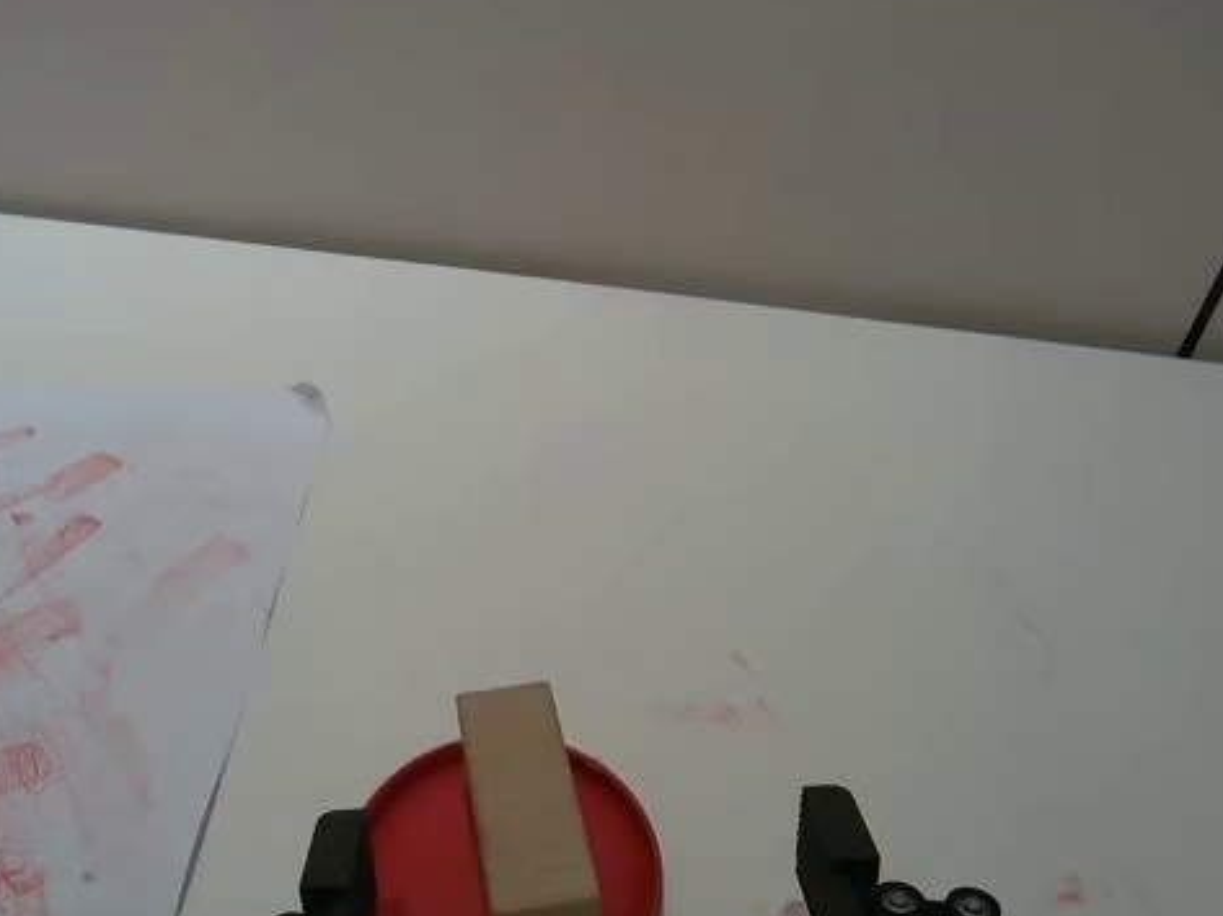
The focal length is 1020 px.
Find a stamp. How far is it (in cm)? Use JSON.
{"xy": [528, 834], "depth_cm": 17.6}
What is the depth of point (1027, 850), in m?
0.22
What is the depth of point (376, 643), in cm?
25.7
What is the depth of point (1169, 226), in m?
0.32
